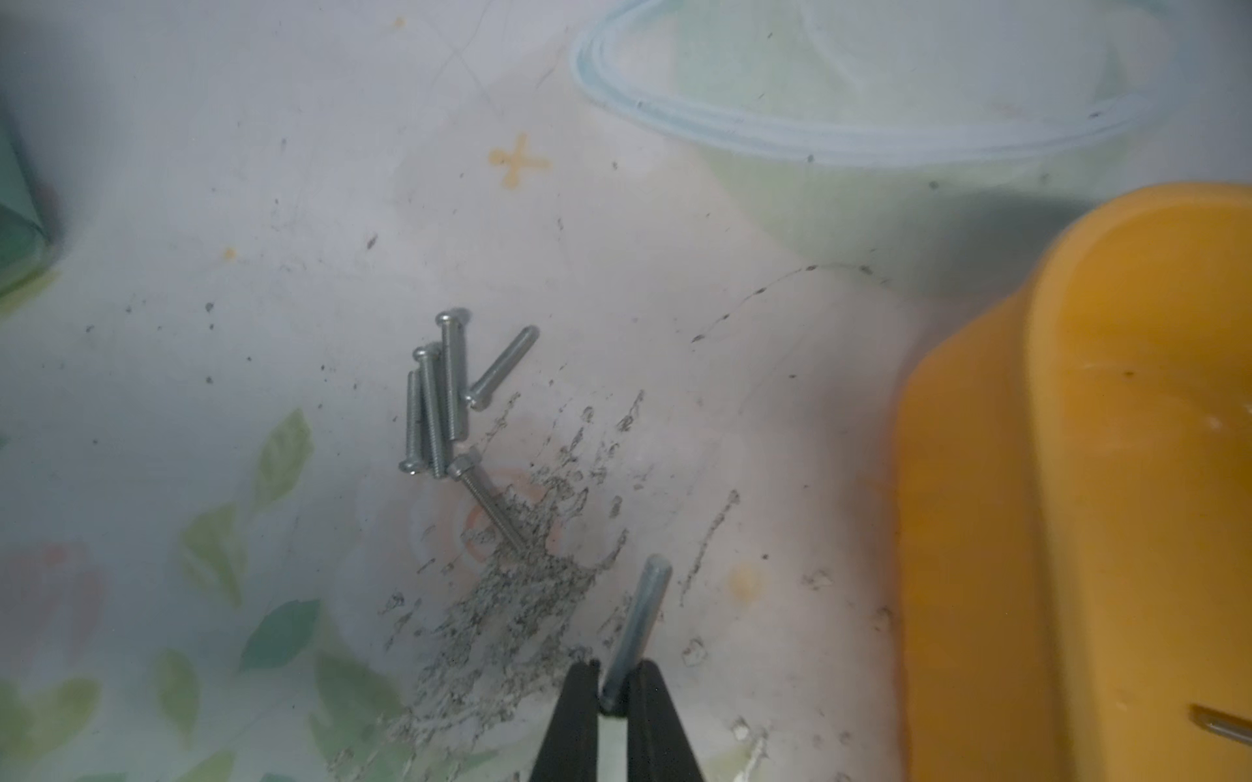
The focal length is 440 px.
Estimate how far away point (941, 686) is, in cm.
12.2
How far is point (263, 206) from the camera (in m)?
0.17
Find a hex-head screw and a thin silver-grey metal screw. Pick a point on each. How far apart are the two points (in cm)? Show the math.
Hex-head screw: pixel (428, 354), depth ≈ 15.4 cm
Thin silver-grey metal screw: pixel (480, 392), depth ≈ 15.3 cm
Difference across the image ≈ 2.3 cm
Depth difference = 15.4 - 15.3 = 0.1 cm
Total distance = sqrt(difference across the image^2 + depth difference^2) = sqrt(2.3^2 + 0.1^2) = 2.3 cm
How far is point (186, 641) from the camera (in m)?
0.14
